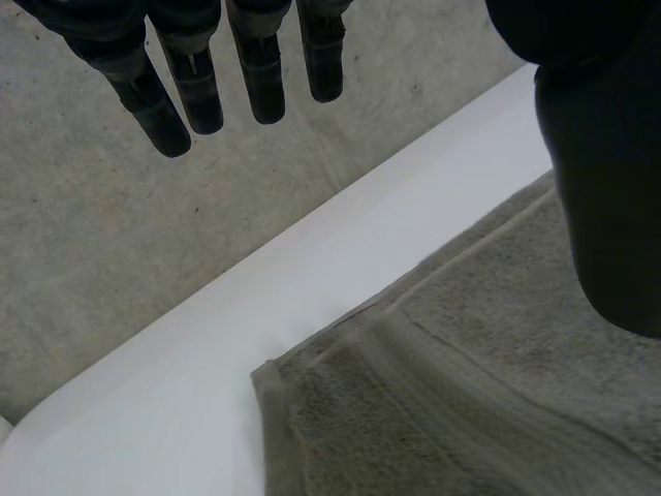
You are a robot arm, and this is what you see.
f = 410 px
Q1. What's the distance from my viewpoint to the spot at pixel column 77, row 421? (in centimeters)
A1. ~41.1 cm

Q2. What's the distance from my viewpoint to the spot at pixel column 165, row 319? (in centimeters)
A2. ~55.8 cm

Q3. What's the distance from my viewpoint to the spot at pixel column 346, row 210? (in centimeters)
A3. ~56.5 cm

